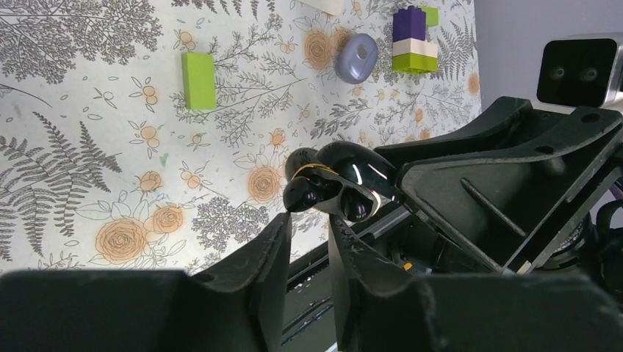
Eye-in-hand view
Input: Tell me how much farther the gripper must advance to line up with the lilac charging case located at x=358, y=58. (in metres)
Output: 0.278
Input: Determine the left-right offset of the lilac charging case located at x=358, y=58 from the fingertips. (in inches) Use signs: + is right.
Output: +2.2
